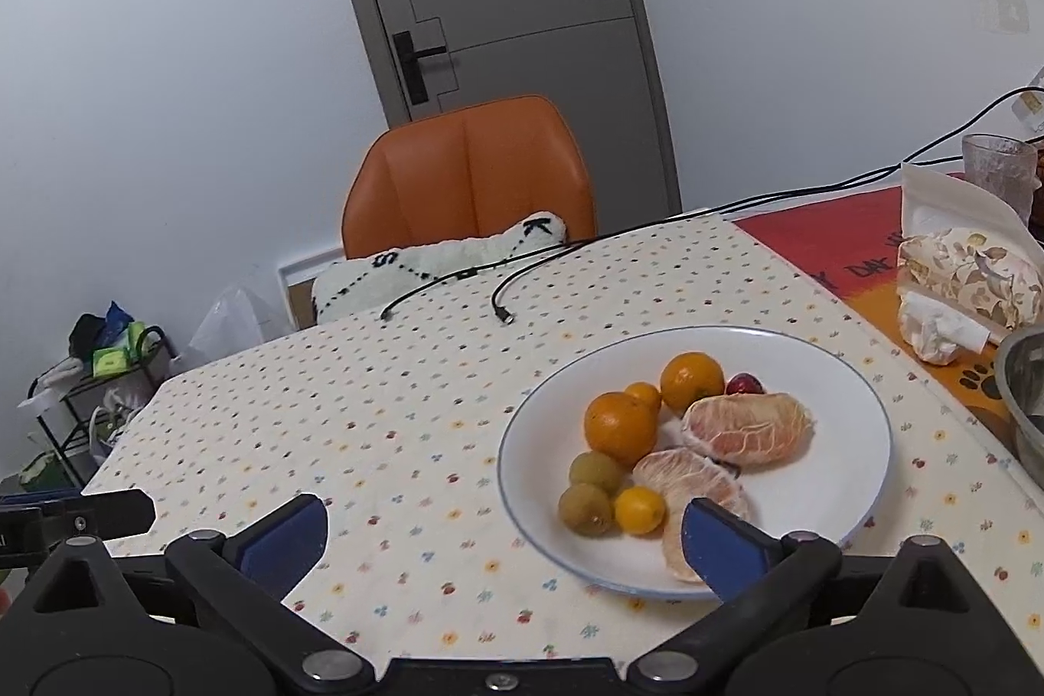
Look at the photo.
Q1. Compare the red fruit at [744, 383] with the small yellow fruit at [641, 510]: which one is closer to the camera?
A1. The small yellow fruit, I think.

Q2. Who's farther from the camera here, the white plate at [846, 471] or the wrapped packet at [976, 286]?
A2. The wrapped packet is further away.

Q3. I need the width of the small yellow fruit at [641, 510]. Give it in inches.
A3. Best guess: 1.0 inches.

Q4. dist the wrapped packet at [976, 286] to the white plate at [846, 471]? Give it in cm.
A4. That's roughly 21.4 centimeters.

